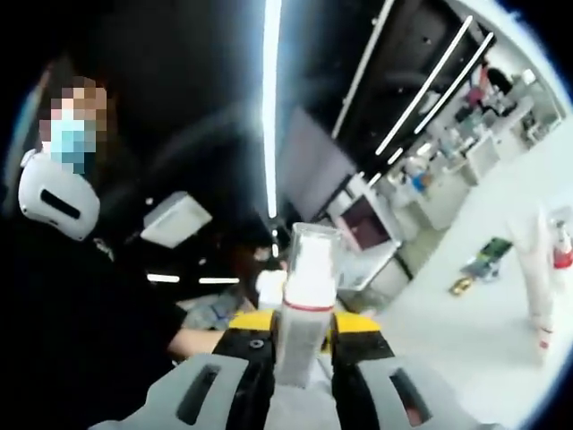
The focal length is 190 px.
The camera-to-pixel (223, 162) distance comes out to 8 ft.
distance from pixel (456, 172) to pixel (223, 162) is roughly 11 ft
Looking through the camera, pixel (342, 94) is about 9 ft away.
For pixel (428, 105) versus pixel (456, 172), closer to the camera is pixel (456, 172).
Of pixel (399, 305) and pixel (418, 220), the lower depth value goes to pixel (399, 305).
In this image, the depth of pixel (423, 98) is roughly 11 ft.
